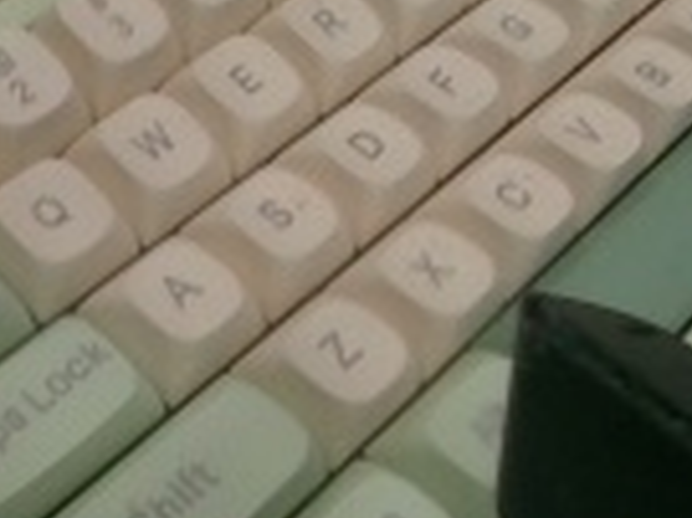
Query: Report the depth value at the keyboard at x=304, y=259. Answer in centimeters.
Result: About 14.8 cm.
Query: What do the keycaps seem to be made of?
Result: The keycaps seem to be made of plastic.
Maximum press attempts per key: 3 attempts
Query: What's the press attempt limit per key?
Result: The limit is 3 attempts per key.
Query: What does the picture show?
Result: It shows a blurry close-up of a keyboard with cream and pale green keys, with a black gripper tip at the lower right.
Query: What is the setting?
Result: It is a close-up view over a keyboard, which fills nearly the whole picture.
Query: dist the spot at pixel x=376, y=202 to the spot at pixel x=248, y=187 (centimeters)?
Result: About 1.8 cm.
